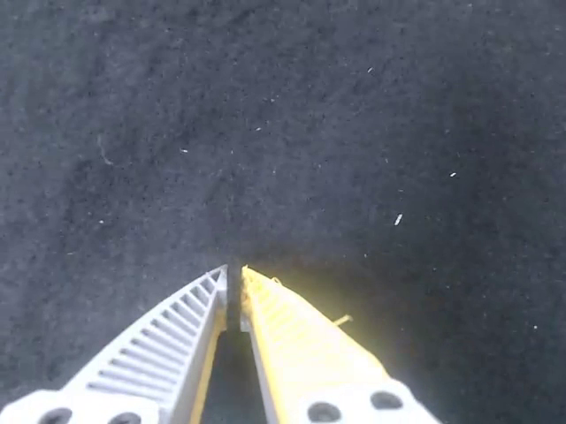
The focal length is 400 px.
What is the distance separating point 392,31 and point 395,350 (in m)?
0.116

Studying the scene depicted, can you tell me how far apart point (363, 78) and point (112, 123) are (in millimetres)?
91

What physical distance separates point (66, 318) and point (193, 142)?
0.073 m

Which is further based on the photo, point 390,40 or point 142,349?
point 390,40

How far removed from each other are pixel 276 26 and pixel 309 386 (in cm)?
12.3

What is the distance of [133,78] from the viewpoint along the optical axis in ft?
0.463

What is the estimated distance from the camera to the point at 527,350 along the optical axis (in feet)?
0.467

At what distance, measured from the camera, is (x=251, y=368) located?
13.2 centimetres

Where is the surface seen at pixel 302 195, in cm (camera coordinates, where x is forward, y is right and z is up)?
(14.2, 0.7, 0.6)

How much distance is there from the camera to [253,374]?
0.435 ft

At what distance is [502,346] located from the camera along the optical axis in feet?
0.465

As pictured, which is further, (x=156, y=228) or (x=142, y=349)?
(x=156, y=228)

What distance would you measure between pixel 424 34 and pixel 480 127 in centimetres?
4.0

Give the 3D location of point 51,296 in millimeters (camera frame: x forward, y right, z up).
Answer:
(134, -77, -28)

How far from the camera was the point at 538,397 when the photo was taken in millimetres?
141

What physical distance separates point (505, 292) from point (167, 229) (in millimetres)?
122

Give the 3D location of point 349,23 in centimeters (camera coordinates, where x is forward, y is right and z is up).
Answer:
(14.8, 2.5, 6.9)

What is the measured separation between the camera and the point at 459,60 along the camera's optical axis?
5.90 inches

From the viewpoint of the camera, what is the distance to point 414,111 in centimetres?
14.7

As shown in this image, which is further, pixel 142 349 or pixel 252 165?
pixel 252 165

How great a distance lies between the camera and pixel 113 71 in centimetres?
14.1
